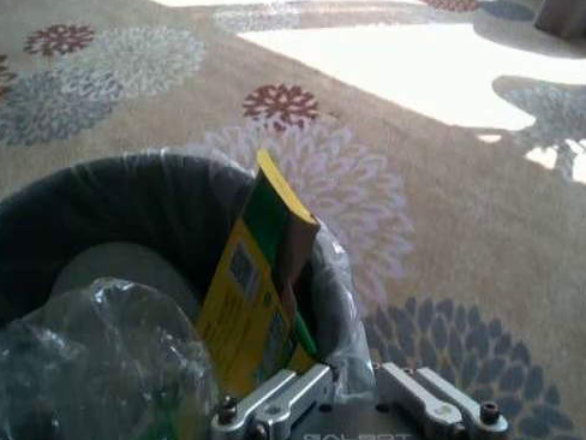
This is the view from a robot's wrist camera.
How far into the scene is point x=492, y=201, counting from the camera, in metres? 0.861 metres
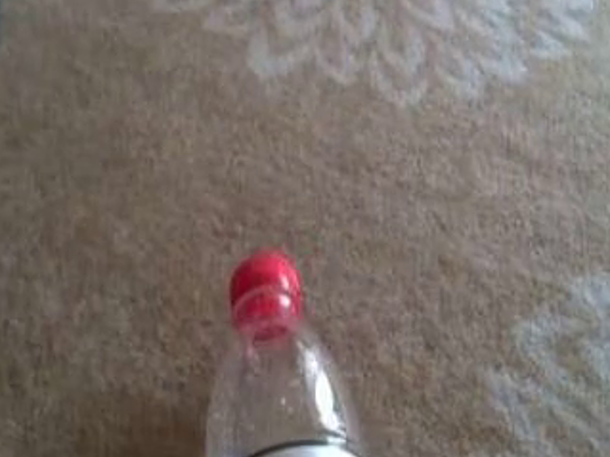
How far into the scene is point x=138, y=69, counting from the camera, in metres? 0.428 metres
